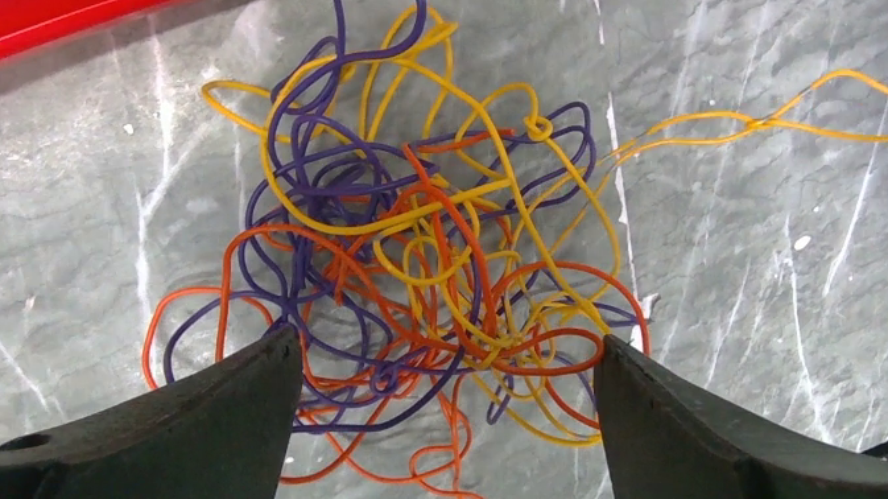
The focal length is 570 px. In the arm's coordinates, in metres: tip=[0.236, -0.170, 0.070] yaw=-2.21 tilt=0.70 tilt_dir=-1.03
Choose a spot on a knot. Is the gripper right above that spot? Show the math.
Knot: at (540, 127)
Where the gripper would land: (406, 288)
Error right in the image ≈ 0.049 m
Error up in the image ≈ 0.055 m
Image right, in the arm's axes = (cos(yaw), sin(yaw)) = (cos(-2.21), sin(-2.21)) = (-0.597, -0.803)
Image up, in the arm's axes = (-sin(yaw), cos(yaw)) = (0.803, -0.597)
Move = error right * image right + error up * image up = 0.049 * (-0.597, -0.803) + 0.055 * (0.803, -0.597) = (0.015, -0.072) m
Target = tip + move = (0.236, -0.170) + (0.015, -0.072) = (0.251, -0.242) m
Length of the move = sqrt(0.015^2 + (-0.072)^2) = 0.074 m
Lined up (within 0.02 m)? 0.074 >= 0.02, so no
